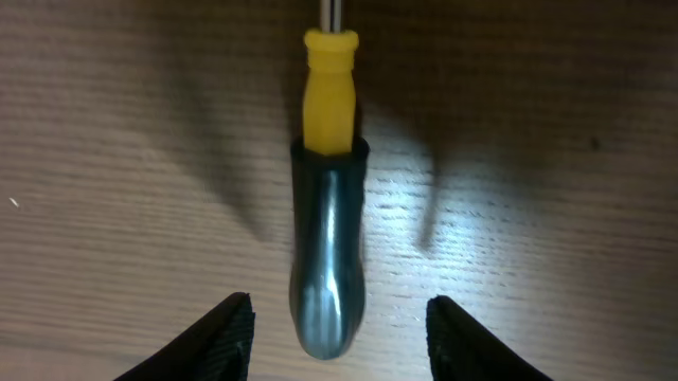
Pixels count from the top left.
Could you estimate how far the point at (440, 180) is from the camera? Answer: ~92 millimeters.
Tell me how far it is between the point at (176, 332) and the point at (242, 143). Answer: ~103 millimeters.
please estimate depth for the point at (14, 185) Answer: ~110 millimeters.
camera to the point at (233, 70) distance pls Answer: ~81 millimeters.
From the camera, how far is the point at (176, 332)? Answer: ~148 millimeters.
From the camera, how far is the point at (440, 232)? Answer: ~101 millimeters.
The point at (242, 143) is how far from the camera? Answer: ~92 millimeters.
